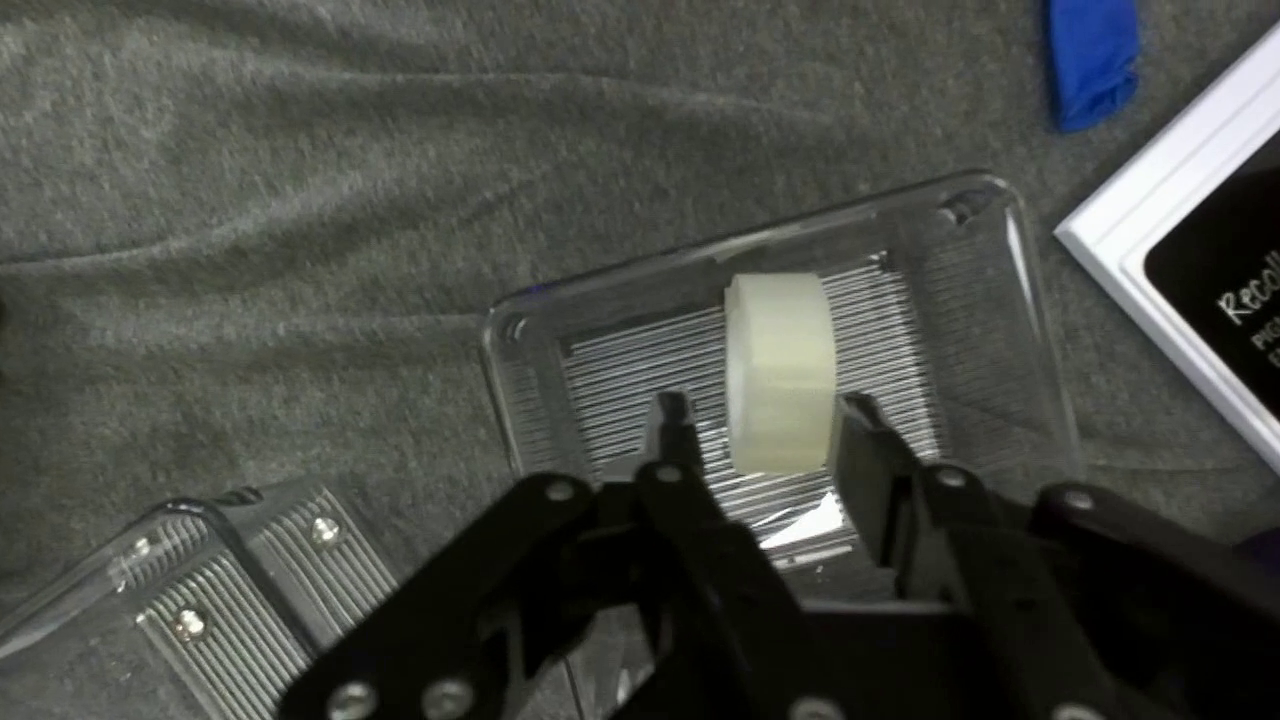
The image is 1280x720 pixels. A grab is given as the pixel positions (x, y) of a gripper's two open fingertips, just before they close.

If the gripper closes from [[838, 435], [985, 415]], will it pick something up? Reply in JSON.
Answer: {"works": false, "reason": "finger_hits_object"}

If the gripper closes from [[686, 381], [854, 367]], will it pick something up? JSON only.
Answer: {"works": true}

